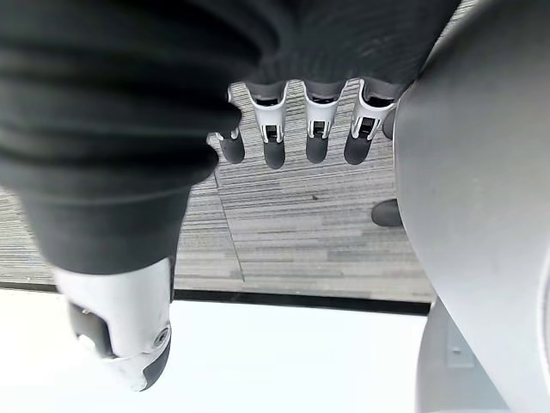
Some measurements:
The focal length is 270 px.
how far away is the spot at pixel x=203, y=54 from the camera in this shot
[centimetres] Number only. 5.1
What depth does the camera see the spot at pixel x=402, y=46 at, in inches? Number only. 2.8
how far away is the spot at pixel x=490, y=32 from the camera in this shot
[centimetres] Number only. 6.3
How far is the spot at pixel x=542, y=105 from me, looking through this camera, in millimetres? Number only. 52
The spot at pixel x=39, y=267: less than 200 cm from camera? yes
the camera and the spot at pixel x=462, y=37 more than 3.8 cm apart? yes
